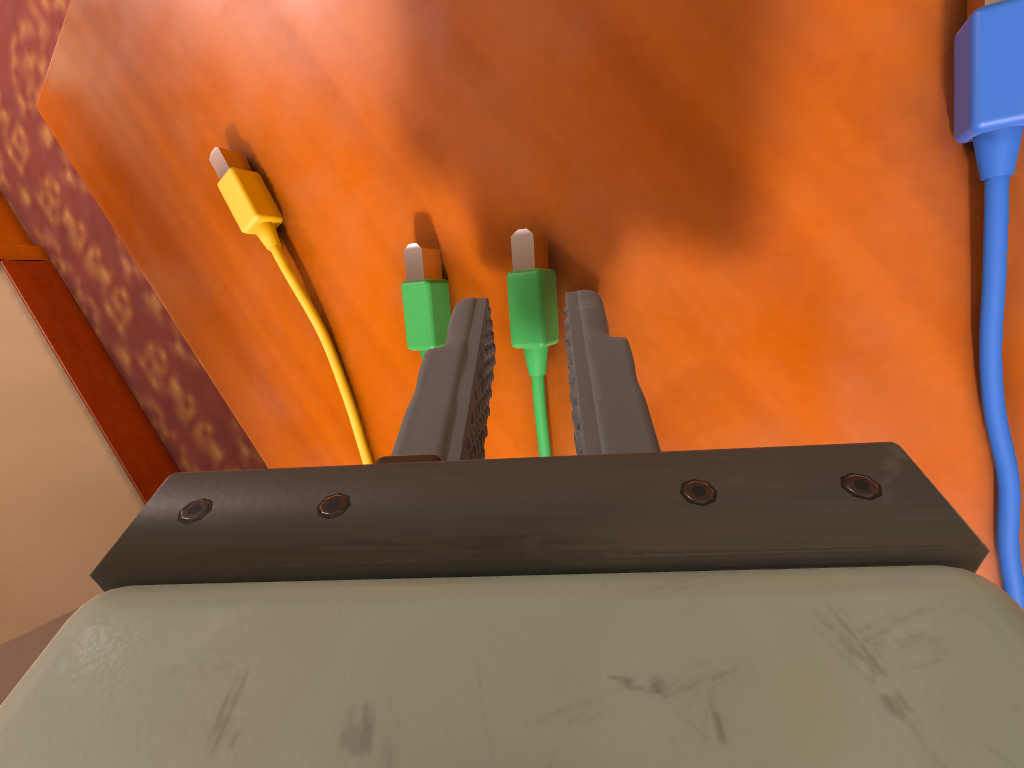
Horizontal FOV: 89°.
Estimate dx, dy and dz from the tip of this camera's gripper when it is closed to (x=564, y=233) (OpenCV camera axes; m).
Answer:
(0.013, -0.032, 0.015)

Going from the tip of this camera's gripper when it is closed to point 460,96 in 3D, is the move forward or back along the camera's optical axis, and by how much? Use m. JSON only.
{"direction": "forward", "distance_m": 0.023}

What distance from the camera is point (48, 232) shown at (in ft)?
5.862

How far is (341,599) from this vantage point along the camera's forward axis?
0.199ft

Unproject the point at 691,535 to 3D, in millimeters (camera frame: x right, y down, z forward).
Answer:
(22, 19, 64)

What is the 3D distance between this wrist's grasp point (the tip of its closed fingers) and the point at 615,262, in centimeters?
3.7

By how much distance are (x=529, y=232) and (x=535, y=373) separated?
0.154ft

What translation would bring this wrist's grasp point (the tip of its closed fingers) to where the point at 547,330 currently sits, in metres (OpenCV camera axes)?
(0.007, 0.001, 0.012)

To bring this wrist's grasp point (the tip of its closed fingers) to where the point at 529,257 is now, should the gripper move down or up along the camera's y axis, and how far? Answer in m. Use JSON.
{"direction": "up", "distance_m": 0.022}

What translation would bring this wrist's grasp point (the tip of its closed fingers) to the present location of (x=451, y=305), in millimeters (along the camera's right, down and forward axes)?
(-29, -11, 40)

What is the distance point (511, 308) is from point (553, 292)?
1.6cm

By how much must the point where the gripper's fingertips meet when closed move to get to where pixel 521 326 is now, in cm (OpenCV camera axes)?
(-0.2, 0.0, 1.2)

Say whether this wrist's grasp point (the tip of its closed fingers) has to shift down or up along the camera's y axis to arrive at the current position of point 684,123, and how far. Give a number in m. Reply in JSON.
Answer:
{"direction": "up", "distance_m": 0.059}

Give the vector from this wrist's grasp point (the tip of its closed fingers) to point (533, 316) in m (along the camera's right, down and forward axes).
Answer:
(0.002, -0.003, 0.010)

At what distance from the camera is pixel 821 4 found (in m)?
0.137

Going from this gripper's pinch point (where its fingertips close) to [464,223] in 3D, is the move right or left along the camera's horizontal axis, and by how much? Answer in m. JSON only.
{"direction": "left", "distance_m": 0.023}

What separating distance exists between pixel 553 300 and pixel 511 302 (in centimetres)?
1.5

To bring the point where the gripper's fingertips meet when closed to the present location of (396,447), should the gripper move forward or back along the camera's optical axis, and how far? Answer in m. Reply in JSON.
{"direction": "back", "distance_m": 0.060}

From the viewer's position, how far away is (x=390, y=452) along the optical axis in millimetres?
230

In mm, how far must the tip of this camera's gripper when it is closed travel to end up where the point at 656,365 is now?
45
